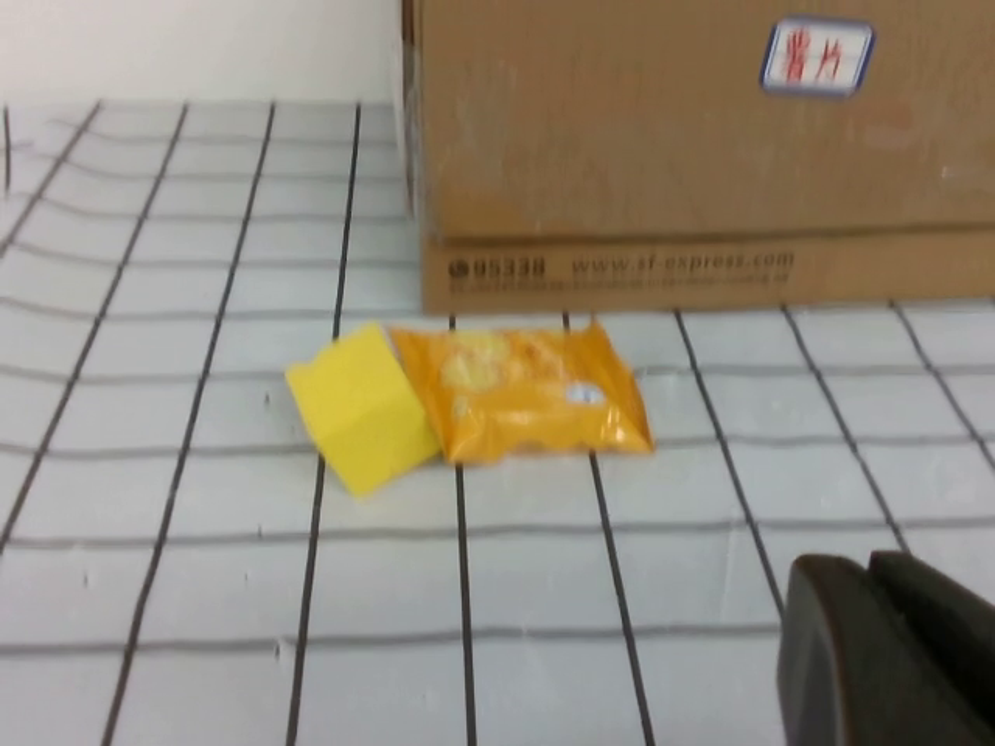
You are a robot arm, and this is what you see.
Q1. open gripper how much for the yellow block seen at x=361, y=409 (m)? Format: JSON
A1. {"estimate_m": 0.037}

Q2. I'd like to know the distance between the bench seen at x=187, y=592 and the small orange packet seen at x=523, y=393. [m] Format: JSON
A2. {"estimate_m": 0.127}

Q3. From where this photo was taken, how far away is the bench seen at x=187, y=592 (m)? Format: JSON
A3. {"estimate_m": 0.293}

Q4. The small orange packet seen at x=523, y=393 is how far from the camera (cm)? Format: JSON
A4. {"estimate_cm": 32.8}

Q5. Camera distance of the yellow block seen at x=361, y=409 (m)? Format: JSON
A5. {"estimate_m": 0.306}

